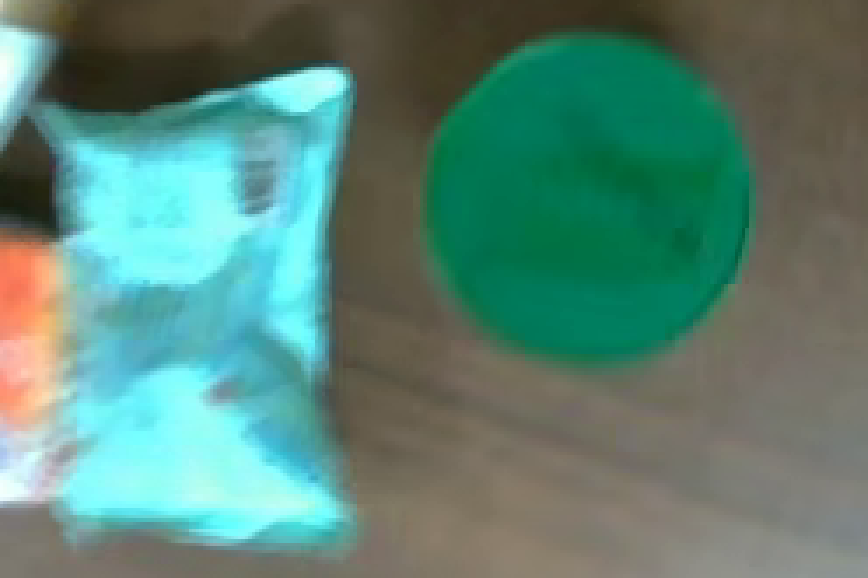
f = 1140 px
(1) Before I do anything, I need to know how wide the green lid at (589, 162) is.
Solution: 6.3 centimeters
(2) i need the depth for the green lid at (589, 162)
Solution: 22.3 centimeters
